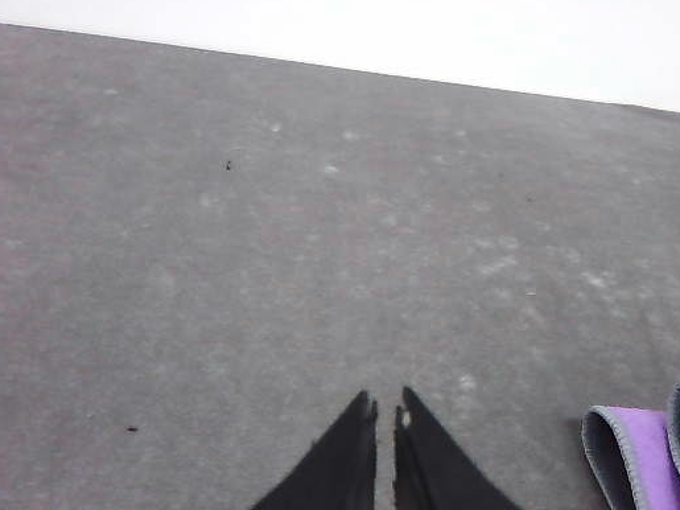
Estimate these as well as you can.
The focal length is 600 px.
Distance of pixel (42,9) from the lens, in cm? 67.7
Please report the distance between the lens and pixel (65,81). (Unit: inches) 22.2
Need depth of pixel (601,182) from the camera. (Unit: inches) 20.8
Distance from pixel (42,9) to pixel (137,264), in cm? 47.3
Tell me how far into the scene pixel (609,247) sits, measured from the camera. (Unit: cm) 42.9
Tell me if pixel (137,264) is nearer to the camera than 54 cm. yes
